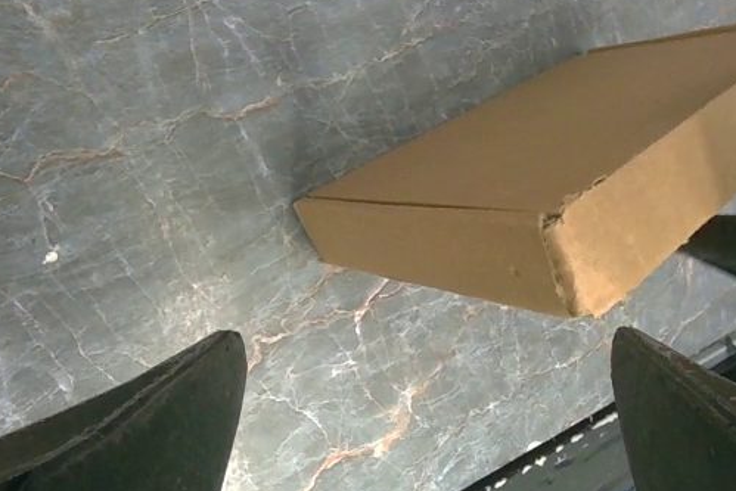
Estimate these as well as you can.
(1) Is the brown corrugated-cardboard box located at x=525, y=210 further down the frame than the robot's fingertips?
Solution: No.
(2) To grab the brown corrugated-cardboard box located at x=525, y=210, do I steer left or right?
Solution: Right.
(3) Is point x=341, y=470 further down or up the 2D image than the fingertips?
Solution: Point x=341, y=470 is further down in the 2D image.
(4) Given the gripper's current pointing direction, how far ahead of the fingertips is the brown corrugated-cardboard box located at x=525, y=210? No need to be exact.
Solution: 0.04 metres more.
